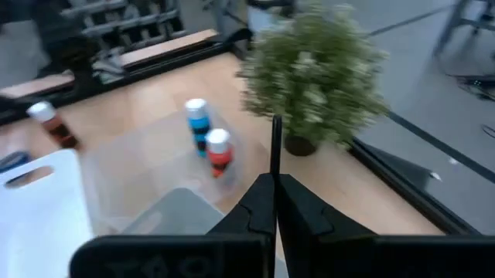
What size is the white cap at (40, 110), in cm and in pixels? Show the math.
Real size ≈ 3.3 cm
Endpoints: (37, 103), (46, 121)
Size in the image = √((46 − 37)² + (121 − 103)²) = 20 px
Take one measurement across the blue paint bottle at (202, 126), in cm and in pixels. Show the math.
Real size ≈ 3.0 cm
Endpoints: (191, 129), (210, 125)
Size in the image = √((210 − 191)² + (129 − 125)²) = 19 px
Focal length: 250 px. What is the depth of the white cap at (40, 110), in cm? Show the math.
Depth = focal length × real size ÷ size in the image = 250 × 3.3 ÷ 20 = 41.2 cm
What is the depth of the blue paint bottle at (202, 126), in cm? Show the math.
Depth = focal length × real size ÷ size in the image = 250 × 3.0 ÷ 19 = 39.5 cm
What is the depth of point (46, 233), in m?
0.35
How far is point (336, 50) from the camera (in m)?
0.27
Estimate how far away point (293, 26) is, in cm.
29.0
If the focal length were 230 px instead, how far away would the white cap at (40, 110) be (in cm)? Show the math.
Depth = focal length × real size ÷ size in the image = 230 × 3.3 ÷ 20 = 38.0 cm
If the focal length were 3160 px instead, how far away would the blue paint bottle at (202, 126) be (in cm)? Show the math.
Depth = focal length × real size ÷ size in the image = 3160 × 3.0 ÷ 19 = 498.9 cm
